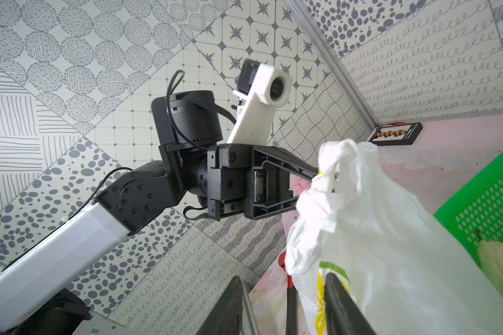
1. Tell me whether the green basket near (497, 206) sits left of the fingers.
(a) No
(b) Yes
(a) No
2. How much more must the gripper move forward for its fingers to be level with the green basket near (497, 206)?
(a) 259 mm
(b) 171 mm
(b) 171 mm
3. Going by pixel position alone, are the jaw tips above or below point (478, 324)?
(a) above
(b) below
(a) above
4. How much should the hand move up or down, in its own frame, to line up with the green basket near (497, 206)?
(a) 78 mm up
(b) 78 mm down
(b) 78 mm down
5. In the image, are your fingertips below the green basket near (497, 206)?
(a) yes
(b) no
(a) yes
